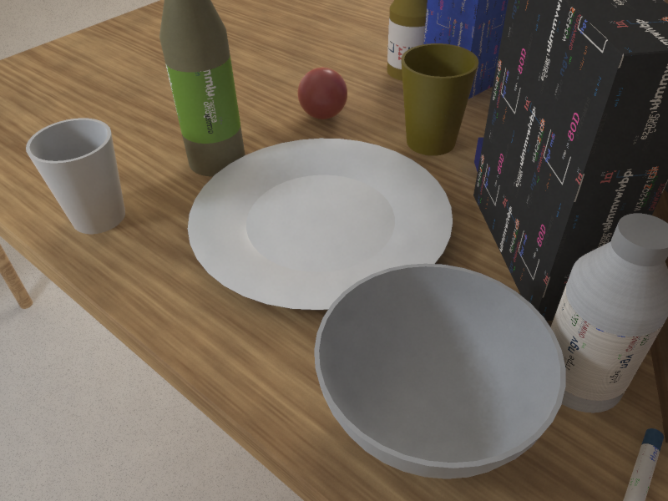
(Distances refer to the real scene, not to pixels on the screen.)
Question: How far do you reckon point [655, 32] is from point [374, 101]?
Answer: Around 41.0 cm.

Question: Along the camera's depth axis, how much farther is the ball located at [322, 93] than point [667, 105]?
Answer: It's 30.9 cm deeper.

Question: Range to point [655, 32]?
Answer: Its depth is about 32.5 cm.

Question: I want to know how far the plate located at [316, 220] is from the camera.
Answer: That's 54.6 cm.

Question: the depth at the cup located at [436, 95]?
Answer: Roughly 56.6 cm from the viewpoint.

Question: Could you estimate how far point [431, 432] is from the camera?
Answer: Close to 38.8 cm.

